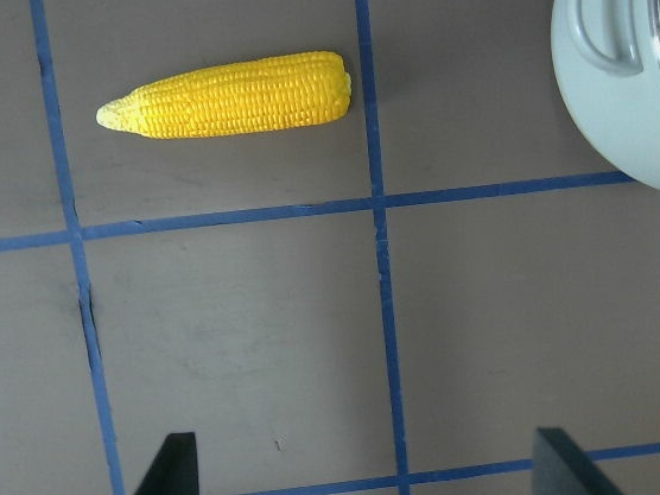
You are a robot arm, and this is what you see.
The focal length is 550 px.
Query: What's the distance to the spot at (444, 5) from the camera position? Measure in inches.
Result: 16.4
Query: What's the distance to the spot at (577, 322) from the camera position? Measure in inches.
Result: 18.2
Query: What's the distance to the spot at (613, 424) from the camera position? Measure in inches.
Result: 18.8
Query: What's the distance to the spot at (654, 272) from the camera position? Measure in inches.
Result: 18.0
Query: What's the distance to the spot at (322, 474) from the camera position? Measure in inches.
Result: 18.5
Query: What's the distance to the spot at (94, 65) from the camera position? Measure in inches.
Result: 16.2
